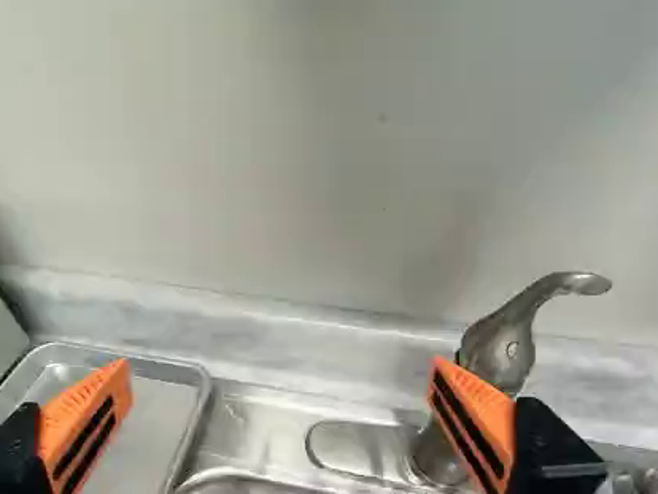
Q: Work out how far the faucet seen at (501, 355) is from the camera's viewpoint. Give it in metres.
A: Around 0.25 metres.
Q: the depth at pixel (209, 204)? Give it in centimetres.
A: About 33 centimetres from the camera.
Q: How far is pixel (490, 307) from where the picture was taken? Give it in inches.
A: 15 inches or so.
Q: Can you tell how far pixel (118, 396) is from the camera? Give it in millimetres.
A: Depth: 149 millimetres.
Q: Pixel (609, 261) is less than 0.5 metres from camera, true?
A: yes
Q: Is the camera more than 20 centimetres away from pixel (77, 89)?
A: yes
